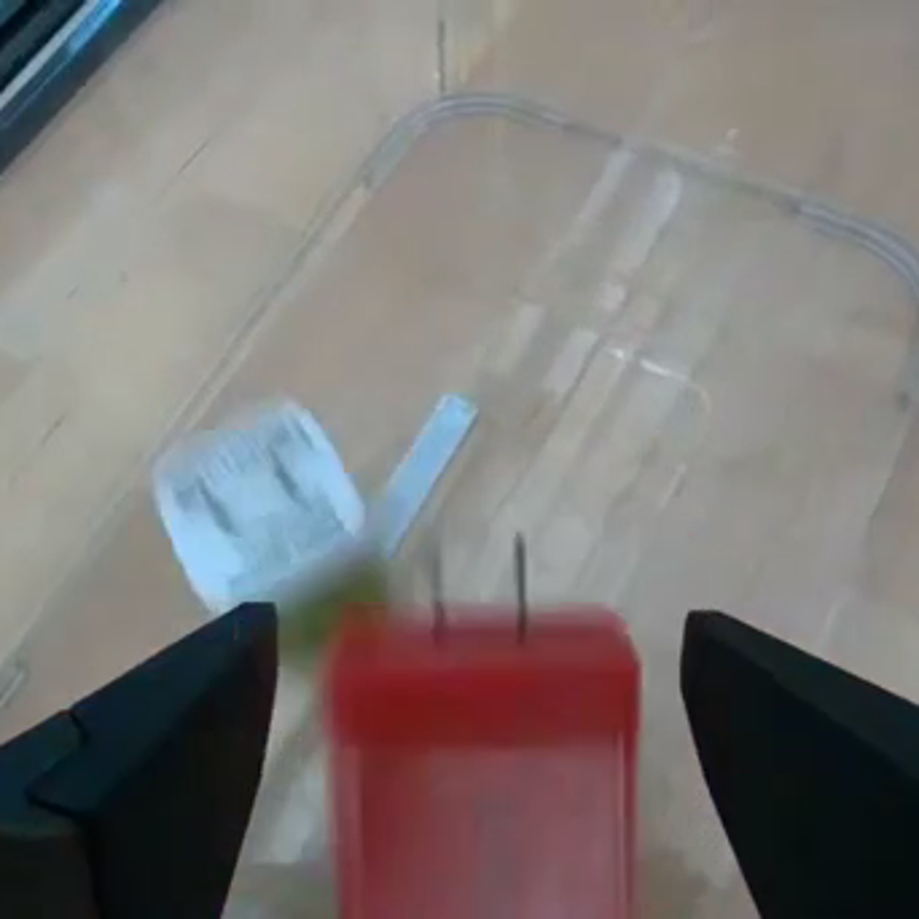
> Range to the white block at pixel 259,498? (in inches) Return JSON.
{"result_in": 6.2}
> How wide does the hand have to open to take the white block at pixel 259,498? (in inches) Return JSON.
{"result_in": 1.3}
